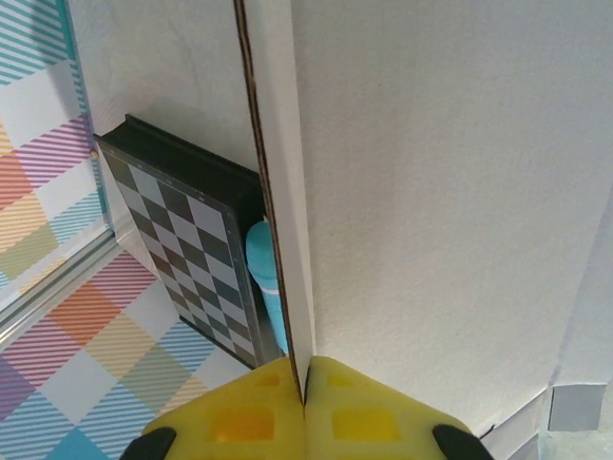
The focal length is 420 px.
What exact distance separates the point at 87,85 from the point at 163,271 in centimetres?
24.3

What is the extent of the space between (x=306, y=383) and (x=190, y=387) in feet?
2.397

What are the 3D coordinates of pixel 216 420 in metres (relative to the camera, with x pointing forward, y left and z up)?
(0.069, 0.015, -0.032)

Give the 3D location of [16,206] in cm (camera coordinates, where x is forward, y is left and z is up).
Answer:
(52.7, 37.9, 3.1)

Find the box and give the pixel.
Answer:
(438, 183)

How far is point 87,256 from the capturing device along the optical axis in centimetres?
75.9

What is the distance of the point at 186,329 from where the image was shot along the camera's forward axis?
0.776 metres

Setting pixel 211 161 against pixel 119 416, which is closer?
pixel 211 161

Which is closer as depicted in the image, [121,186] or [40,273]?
[121,186]

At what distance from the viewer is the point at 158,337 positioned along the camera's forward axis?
75.4 centimetres

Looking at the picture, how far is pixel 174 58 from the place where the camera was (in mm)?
316

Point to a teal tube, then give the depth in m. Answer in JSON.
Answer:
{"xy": [266, 276], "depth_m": 0.370}

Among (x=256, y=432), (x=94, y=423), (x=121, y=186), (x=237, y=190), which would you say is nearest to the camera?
(x=256, y=432)

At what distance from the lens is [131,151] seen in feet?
1.237

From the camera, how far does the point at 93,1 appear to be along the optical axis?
0.327 meters

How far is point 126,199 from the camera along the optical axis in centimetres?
45.5

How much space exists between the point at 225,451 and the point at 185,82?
319mm

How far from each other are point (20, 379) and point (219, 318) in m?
0.397

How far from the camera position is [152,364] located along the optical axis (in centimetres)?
73.1
